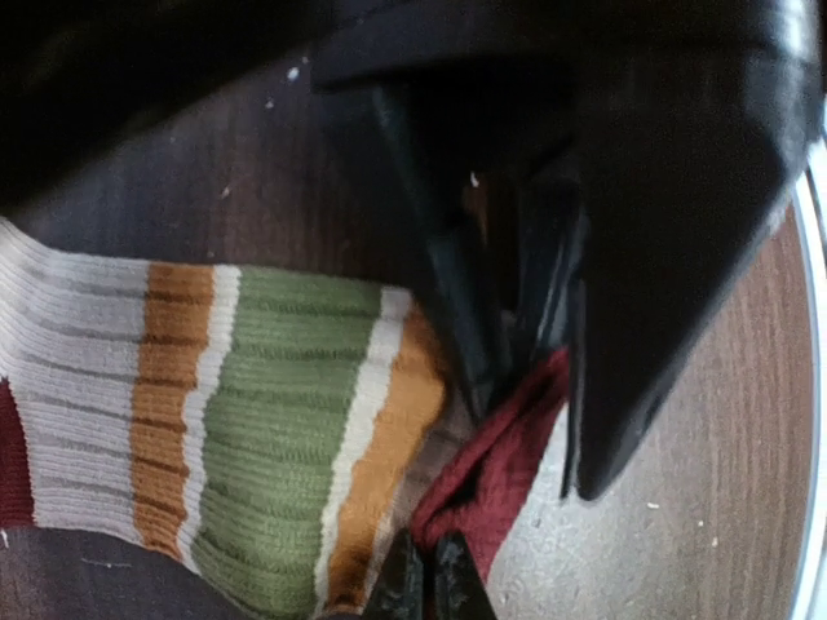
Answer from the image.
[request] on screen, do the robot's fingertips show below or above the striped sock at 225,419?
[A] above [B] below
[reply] [B] below
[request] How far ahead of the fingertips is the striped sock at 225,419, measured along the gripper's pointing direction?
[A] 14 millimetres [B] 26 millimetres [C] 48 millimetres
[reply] [A] 14 millimetres
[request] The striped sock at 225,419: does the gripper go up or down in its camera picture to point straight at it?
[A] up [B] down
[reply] [A] up
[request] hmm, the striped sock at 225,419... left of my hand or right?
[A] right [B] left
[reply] [B] left
